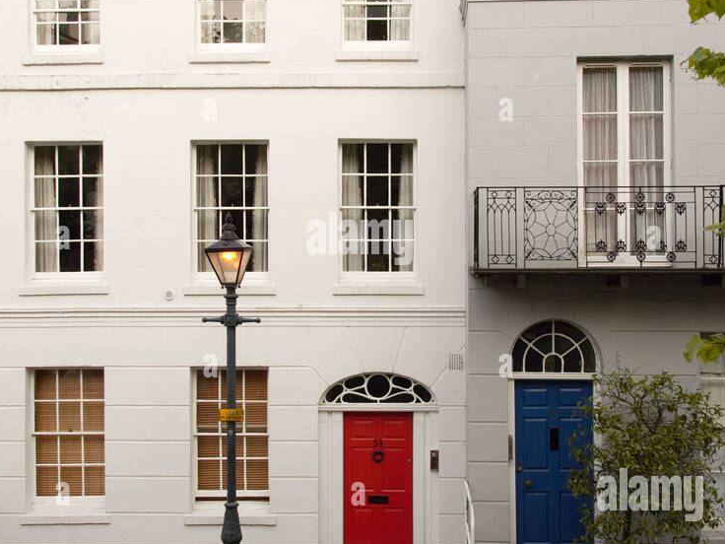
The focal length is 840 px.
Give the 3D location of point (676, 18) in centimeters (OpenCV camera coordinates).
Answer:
(414, -334, 1109)

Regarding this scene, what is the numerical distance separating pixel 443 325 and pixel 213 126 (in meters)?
4.27

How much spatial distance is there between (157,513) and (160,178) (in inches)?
184

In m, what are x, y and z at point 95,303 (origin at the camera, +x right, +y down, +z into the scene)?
(-3.76, 0.44, 11.74)

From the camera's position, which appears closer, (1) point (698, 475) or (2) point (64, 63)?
(1) point (698, 475)

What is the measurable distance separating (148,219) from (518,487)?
20.7 feet

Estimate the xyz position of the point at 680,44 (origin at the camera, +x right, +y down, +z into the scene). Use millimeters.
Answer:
(4179, -2984, 11056)

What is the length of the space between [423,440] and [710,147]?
17.9 ft

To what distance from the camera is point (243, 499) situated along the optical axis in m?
11.7

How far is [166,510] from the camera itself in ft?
37.9

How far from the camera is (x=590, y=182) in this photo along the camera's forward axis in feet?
36.9

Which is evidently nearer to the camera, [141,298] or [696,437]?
[696,437]

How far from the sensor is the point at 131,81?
11760 millimetres

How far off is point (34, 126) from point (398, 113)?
5140 millimetres

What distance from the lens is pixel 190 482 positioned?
38.2 feet

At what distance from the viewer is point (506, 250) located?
1096cm

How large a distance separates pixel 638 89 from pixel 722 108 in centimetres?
109

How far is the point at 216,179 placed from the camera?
12.0 m

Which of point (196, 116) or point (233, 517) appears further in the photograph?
point (196, 116)

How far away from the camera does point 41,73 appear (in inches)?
466

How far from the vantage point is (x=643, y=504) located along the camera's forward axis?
9.66 m
